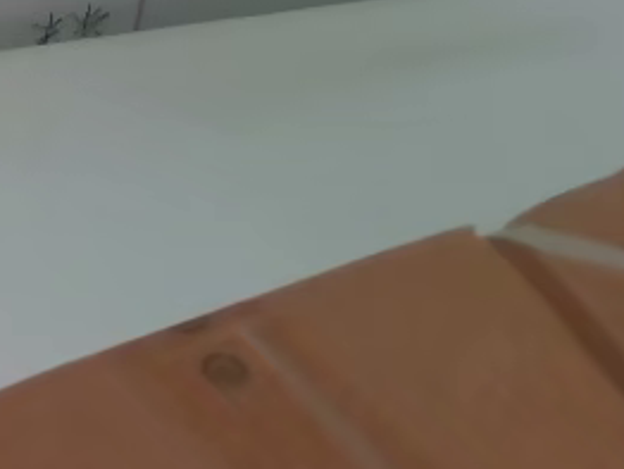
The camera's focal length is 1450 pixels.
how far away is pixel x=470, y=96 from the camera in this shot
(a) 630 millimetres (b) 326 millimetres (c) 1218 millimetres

a

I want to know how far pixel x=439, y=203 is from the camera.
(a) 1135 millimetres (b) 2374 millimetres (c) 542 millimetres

c

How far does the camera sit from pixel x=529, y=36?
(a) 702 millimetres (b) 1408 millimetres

a

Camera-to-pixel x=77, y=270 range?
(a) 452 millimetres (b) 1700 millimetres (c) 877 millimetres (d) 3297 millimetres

a

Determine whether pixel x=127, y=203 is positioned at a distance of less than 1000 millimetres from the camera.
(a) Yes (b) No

a

